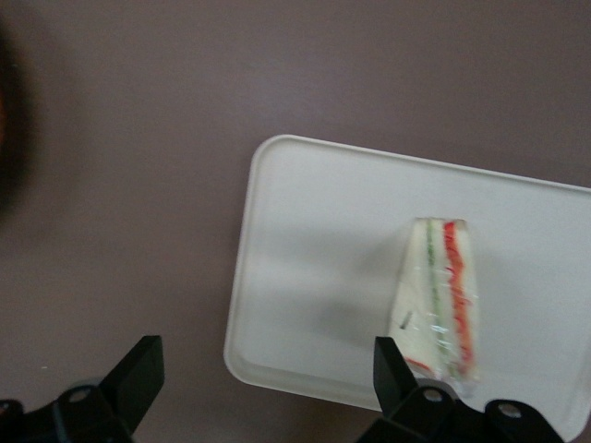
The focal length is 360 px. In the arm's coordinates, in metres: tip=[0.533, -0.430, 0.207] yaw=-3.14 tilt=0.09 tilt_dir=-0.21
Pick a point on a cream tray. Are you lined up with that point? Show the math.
Cream tray: at (314, 240)
Where the gripper would land: (302, 247)
Error right in the picture ≈ 0.012 m
Error up in the picture ≈ 0.008 m
Picture right, in the arm's axes = (cos(yaw), sin(yaw)) = (cos(-3.14), sin(-3.14)) = (-1.000, -0.002)
Picture up, in the arm's axes = (-sin(yaw), cos(yaw)) = (0.002, -1.000)
Move = error right × picture right + error up × picture up = 0.012 × (-1.000, -0.002) + 0.008 × (0.002, -1.000) = (-0.012, -0.008) m
New position = tip + move = (0.533, -0.430) + (-0.012, -0.008) = (0.521, -0.438) m
Length of the move = √((-0.012)² + (-0.008)²) = 0.014 m
Lined up (within 0.02 m)? 0.014 < 0.02, so yes
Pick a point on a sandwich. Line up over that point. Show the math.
Sandwich: at (443, 295)
Where the gripper would land: (302, 247)
Error right in the picture ≈ 0.131 m
Error up in the picture ≈ -0.035 m
Picture right, in the arm's axes = (cos(yaw), sin(yaw)) = (cos(-3.14), sin(-3.14)) = (-1.000, -0.002)
Picture up, in the arm's axes = (-sin(yaw), cos(yaw)) = (0.002, -1.000)
Move = error right × picture right + error up × picture up = 0.131 × (-1.000, -0.002) + (-0.035) × (0.002, -1.000) = (-0.131, 0.035) m
New position = tip + move = (0.533, -0.430) + (-0.131, 0.035) = (0.402, -0.395) m
Length of the move = √((-0.131)² + 0.035²) = 0.136 m
Lined up before moving (within 0.02 m)? 0.136 ≥ 0.02, so no
